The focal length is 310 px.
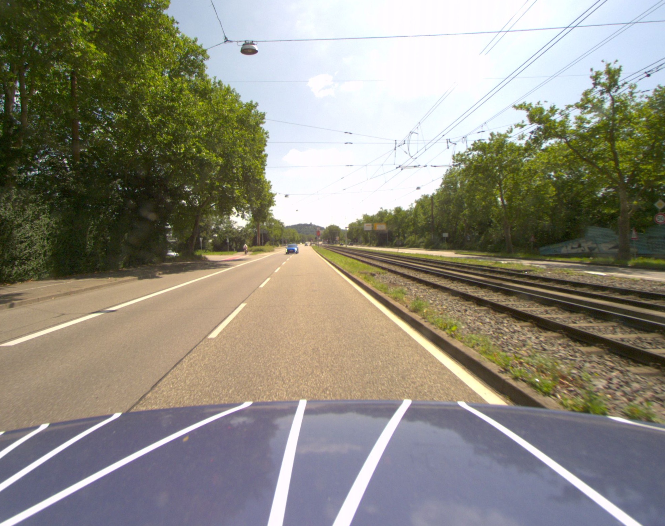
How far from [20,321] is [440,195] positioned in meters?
78.1

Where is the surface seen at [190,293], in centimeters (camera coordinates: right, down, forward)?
(-524, 109, 1087)

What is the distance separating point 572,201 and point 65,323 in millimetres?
50974

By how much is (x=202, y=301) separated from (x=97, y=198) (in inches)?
451

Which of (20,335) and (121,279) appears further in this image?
(121,279)

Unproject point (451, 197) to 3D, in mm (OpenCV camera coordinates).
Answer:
(24048, -13532, 65601)

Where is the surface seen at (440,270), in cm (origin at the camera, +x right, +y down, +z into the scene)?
(579, 35, 1767)

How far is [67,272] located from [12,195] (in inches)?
164

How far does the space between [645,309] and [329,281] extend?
901 centimetres

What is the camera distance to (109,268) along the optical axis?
56.1 ft

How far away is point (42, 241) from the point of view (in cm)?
1260

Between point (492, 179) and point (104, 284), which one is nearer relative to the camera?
point (104, 284)

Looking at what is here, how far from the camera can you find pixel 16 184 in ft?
37.4

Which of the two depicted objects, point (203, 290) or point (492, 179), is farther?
point (492, 179)

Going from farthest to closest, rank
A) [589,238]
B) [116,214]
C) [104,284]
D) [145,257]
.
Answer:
[589,238]
[145,257]
[116,214]
[104,284]

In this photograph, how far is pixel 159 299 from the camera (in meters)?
9.66

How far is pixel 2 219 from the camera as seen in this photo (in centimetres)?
1071

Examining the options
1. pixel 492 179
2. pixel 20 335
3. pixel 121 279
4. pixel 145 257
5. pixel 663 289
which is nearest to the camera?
pixel 20 335

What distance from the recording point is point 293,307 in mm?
8039

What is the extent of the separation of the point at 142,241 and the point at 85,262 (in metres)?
6.19

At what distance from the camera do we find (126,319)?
7137mm

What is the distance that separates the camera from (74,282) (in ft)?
42.1

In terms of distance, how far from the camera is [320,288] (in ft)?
37.0
